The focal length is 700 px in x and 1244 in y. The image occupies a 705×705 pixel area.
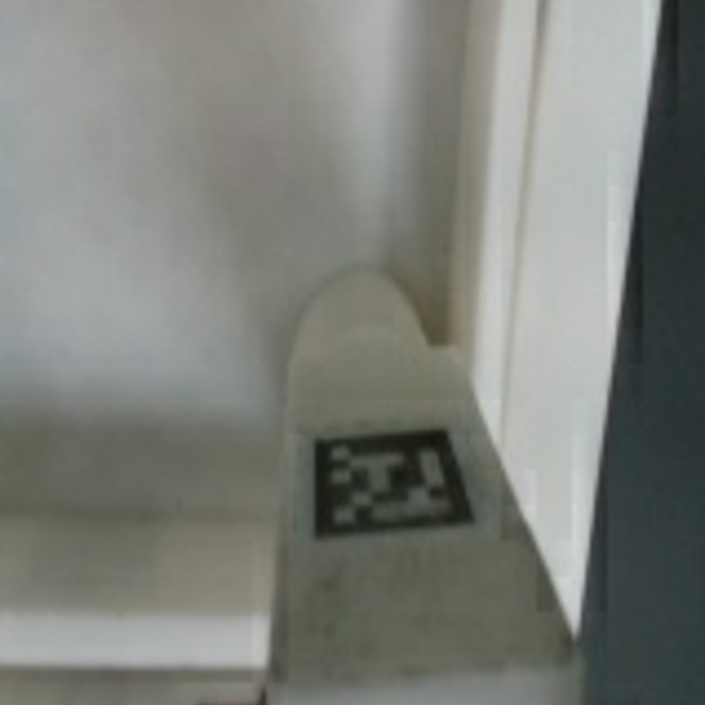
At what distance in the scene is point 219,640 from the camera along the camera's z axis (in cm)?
13.8

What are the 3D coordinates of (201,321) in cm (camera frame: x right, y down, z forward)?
(-3.3, -0.4, 15.2)

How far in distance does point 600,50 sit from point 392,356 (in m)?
0.05

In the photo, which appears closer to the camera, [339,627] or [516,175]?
[339,627]

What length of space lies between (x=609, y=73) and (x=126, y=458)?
0.356ft

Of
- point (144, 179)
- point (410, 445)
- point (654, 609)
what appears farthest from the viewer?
point (654, 609)

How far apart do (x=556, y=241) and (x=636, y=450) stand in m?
0.06

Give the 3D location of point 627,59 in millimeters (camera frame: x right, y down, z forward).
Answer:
(49, -29, 126)

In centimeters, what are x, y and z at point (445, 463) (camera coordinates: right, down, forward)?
(1.2, 0.8, 8.7)

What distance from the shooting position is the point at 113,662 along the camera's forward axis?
0.444 feet

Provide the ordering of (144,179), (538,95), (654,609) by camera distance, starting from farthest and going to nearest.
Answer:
(654,609)
(144,179)
(538,95)

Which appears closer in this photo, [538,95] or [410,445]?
[410,445]

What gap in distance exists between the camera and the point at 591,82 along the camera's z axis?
12.6 cm

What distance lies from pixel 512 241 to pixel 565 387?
0.066 ft

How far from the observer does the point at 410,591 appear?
0.07 m

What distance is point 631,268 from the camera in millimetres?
165

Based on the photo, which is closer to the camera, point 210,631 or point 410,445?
point 410,445

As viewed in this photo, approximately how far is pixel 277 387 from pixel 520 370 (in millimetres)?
54

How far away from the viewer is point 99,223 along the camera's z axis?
14.7cm

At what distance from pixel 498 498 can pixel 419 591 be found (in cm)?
1.6

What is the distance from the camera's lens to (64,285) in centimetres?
14.8

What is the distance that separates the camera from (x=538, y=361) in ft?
0.44

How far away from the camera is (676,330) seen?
0.17 metres
